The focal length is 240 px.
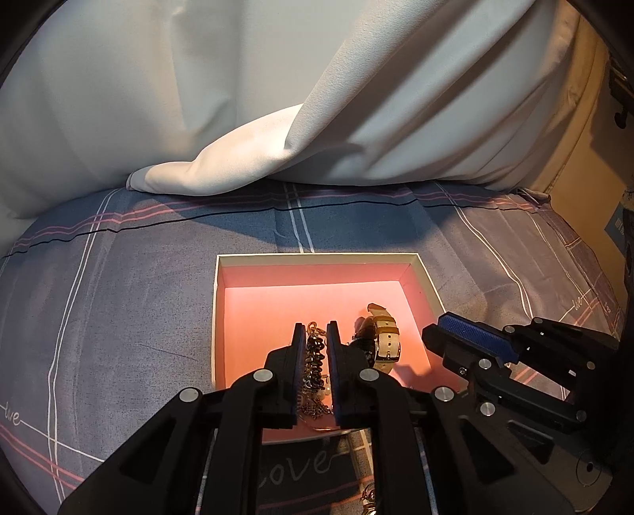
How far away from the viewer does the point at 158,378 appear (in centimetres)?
15.9

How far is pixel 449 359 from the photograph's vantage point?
0.352 feet

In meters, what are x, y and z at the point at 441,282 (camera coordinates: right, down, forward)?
(0.156, 0.019, 0.276)

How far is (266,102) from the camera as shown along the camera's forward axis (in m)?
0.218

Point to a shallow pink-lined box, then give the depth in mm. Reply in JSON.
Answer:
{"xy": [317, 260], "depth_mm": 220}

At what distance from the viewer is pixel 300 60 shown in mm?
171

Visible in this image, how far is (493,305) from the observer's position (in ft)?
0.835

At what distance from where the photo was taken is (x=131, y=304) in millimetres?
196

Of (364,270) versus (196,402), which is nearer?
(196,402)

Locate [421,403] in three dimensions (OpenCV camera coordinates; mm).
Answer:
(36, 47, 68)

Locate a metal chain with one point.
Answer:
(316, 357)

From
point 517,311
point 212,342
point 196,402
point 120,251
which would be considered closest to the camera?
point 196,402

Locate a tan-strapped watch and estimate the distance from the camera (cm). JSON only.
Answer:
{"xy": [383, 337], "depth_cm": 16.6}

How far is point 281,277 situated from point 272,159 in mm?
108

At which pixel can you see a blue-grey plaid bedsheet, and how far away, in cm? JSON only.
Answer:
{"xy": [119, 317], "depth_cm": 18.5}

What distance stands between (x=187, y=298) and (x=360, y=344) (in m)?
0.170

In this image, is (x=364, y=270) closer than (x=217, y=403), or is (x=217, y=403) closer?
(x=217, y=403)

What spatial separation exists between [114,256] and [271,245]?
208 mm

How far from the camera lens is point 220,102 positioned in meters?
0.251

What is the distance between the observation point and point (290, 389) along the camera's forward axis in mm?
75

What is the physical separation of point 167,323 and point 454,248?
0.376 metres
